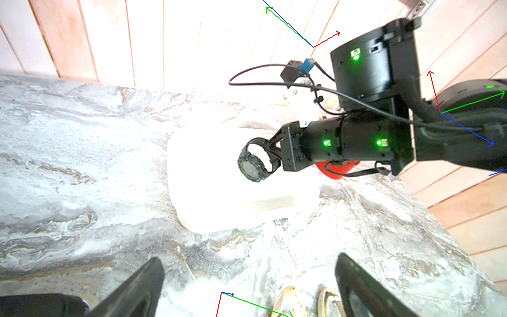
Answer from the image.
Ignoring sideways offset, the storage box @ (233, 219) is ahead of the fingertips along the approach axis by 10.4 centimeters.
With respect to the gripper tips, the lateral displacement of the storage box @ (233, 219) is 2.0 centimeters left.
